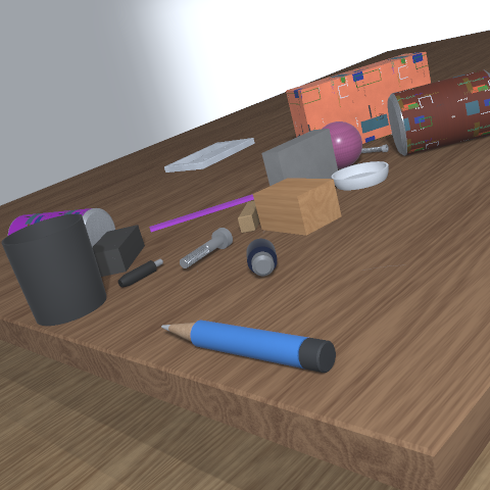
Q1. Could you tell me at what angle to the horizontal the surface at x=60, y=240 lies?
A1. 89°

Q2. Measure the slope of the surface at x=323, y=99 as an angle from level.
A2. 90°

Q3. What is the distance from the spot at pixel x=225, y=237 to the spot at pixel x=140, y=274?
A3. 8.6 cm

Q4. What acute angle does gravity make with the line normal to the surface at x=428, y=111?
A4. 70°

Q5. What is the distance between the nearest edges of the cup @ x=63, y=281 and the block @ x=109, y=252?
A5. 3.4 cm

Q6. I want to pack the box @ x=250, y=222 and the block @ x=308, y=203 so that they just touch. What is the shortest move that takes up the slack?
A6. 0.6 cm

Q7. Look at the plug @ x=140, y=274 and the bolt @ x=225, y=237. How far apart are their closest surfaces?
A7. 3.2 cm

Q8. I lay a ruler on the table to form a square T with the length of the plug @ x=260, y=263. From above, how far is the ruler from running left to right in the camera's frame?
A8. 3°

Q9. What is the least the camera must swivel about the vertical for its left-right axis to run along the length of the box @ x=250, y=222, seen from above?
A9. 79°

